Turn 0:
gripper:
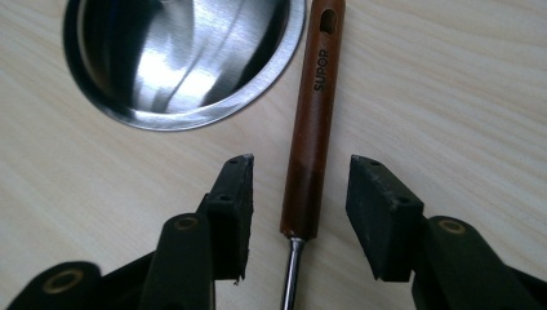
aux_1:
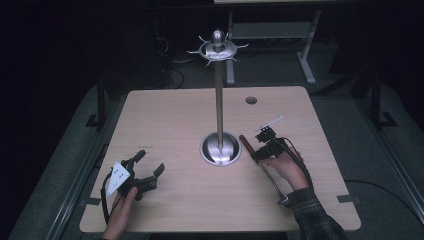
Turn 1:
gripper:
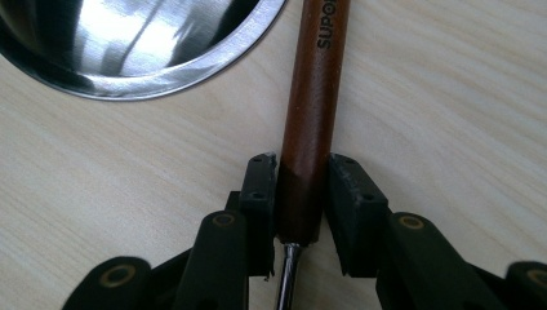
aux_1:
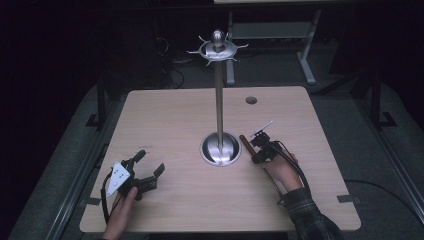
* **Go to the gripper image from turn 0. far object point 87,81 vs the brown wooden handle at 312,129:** point 87,81
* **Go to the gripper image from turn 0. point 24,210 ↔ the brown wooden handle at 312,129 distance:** 17 cm
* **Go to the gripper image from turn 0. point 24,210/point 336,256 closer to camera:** point 336,256
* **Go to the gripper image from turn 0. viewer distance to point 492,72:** 14 cm
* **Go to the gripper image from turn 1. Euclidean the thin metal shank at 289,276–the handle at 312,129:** 5 cm
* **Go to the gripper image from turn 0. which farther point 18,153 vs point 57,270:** point 18,153
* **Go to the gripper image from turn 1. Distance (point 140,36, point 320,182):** 10 cm
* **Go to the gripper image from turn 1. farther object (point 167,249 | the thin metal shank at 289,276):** point 167,249
